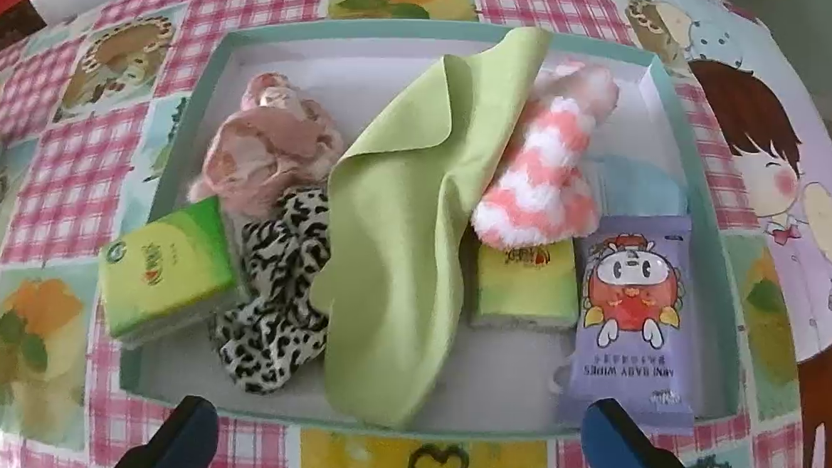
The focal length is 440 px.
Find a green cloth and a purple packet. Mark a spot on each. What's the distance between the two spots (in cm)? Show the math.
Green cloth: pixel (409, 182), depth ≈ 17.8 cm
Purple packet: pixel (635, 349), depth ≈ 16.2 cm
Gap across the image ≈ 11.7 cm
Depth gap = 17.8 - 16.2 = 1.6 cm
Distance = √(gap across the image² + depth gap²) = √(11.7² + 1.6²) = 11.8 cm
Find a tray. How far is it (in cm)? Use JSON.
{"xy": [496, 387], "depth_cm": 18.8}
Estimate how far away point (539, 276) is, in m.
0.181
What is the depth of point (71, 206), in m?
0.238
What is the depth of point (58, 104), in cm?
27.8
